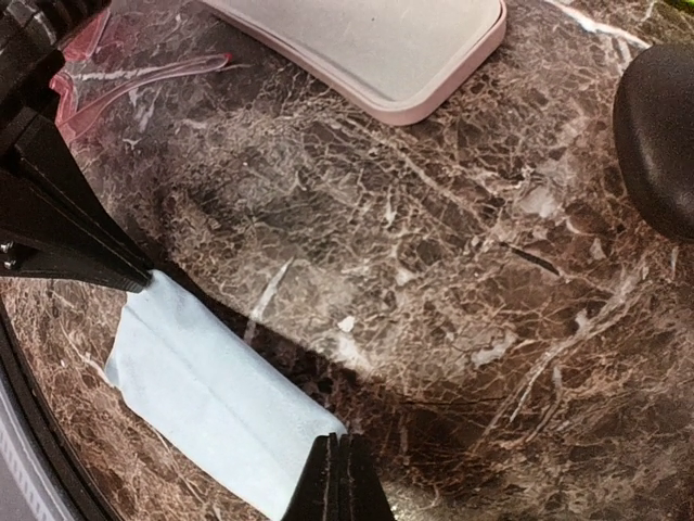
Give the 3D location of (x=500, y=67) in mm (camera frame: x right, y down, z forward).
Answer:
(60, -71, 116)

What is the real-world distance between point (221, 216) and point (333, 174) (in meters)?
0.050

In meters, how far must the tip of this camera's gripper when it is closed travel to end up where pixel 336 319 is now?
0.045

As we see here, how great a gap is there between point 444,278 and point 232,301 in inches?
3.13

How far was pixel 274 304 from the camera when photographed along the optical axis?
13.4cm

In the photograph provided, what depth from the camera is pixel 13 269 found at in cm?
12.2

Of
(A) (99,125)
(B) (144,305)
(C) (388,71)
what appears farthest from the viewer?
(A) (99,125)

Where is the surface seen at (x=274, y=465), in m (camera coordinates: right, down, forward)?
(-0.024, 0.078, 0.126)

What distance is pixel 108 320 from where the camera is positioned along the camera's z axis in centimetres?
16.6

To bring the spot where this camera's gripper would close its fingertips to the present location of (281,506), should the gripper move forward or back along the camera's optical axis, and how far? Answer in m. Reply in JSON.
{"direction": "forward", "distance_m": 0.028}

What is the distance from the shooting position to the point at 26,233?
9.5 centimetres

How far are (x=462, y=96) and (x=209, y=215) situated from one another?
0.363 ft

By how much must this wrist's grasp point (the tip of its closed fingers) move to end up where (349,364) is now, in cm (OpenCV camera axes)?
(0.4, -1.7, 2.8)

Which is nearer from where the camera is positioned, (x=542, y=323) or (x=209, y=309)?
(x=542, y=323)

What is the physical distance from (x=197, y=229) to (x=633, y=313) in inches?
6.61

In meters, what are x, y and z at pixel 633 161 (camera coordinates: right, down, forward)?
(0.083, -0.028, 0.078)

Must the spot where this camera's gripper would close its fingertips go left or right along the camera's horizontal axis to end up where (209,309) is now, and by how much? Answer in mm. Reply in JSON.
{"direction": "left", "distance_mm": 52}

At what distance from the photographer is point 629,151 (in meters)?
0.079

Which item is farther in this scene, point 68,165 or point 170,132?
point 170,132

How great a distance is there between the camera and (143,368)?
150mm

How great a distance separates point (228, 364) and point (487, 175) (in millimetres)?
117

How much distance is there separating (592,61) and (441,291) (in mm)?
106

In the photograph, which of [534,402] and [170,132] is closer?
[534,402]

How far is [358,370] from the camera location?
0.395ft

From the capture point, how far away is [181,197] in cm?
15.7

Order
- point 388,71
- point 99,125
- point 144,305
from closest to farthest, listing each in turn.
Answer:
1. point 388,71
2. point 144,305
3. point 99,125

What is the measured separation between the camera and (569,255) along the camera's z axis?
102 millimetres
